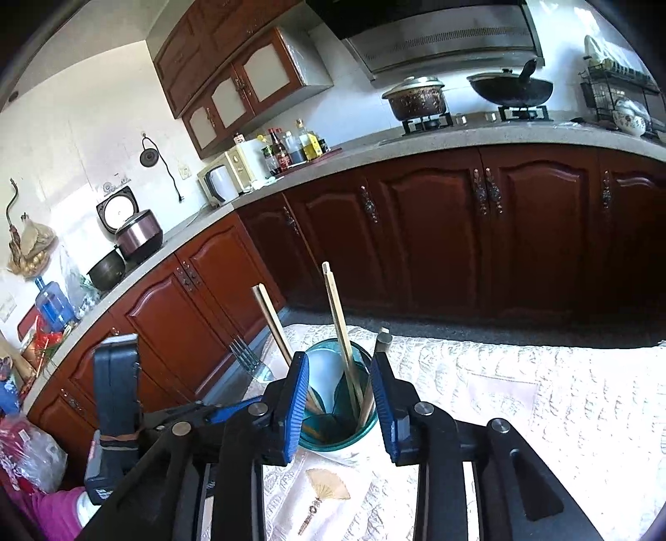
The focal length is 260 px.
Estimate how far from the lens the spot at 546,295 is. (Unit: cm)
70 cm
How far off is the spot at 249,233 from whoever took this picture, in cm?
135 cm
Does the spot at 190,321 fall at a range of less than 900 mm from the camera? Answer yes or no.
No
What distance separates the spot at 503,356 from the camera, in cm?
27 cm
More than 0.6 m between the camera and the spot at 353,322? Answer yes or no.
Yes
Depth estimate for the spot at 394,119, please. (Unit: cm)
107 cm
